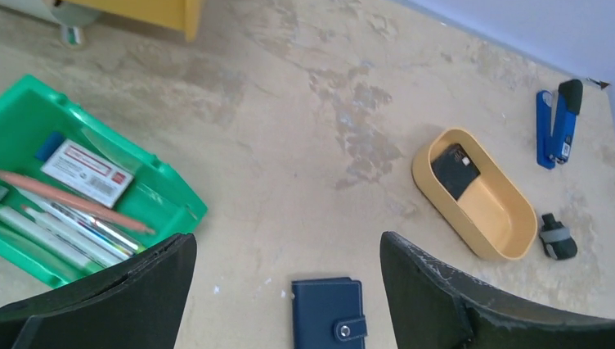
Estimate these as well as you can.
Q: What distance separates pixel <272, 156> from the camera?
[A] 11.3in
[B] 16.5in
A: [B] 16.5in
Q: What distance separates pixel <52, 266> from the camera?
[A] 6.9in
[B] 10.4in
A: [B] 10.4in
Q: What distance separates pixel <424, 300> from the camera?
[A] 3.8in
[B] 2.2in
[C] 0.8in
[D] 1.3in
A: [A] 3.8in
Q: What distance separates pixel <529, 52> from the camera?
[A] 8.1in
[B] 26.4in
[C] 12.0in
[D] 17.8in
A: [B] 26.4in
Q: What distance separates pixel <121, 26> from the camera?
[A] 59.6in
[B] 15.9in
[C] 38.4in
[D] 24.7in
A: [B] 15.9in
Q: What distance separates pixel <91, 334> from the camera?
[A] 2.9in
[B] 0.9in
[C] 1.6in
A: [A] 2.9in
